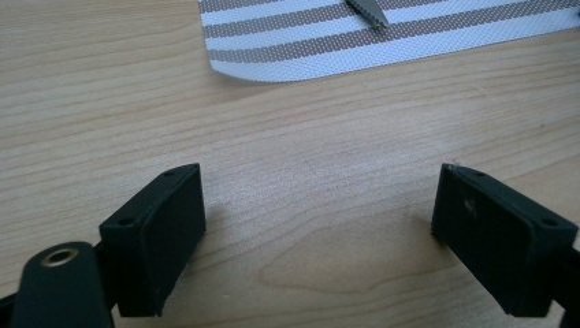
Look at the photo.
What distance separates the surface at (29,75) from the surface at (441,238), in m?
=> 0.188 m
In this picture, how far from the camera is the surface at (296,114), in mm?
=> 127 mm
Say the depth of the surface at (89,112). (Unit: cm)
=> 12.7 cm
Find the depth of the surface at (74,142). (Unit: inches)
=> 4.7 in
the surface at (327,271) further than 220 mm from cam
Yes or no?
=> No
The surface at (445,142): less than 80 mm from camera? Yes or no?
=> No
